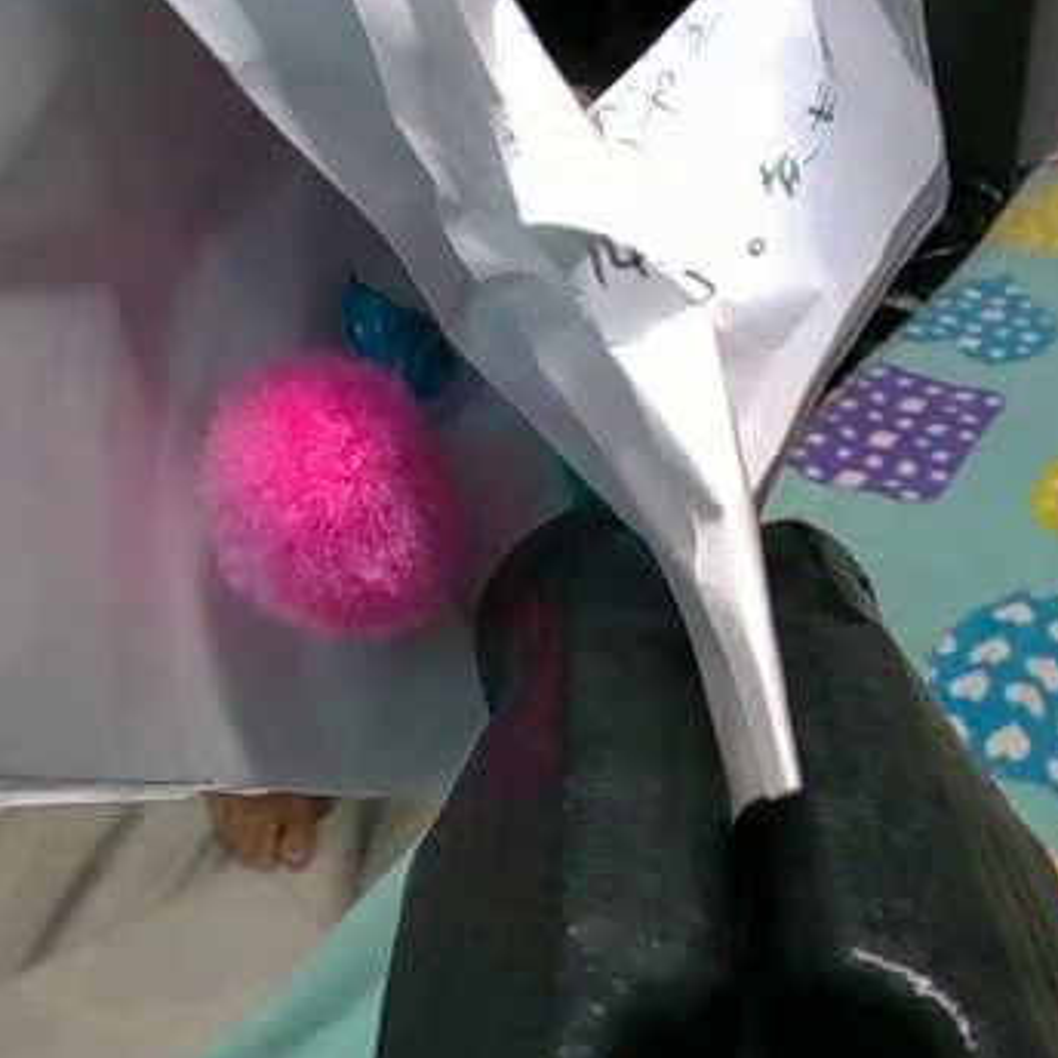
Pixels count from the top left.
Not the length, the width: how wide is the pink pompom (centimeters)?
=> 2.0 centimeters
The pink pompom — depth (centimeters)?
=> 9.9 centimeters
